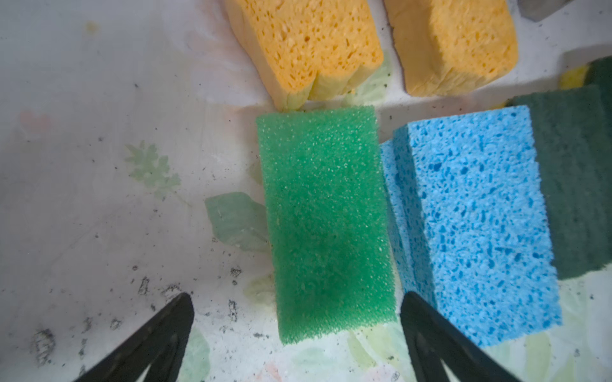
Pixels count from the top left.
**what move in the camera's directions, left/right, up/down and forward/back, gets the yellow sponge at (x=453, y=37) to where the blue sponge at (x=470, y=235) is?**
Right 0.8cm, down 10.1cm and back 0.1cm.

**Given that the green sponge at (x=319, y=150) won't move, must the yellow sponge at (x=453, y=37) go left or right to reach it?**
Left.

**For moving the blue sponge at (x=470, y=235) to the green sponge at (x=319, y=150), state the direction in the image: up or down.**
Up.

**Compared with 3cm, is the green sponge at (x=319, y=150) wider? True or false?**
True.

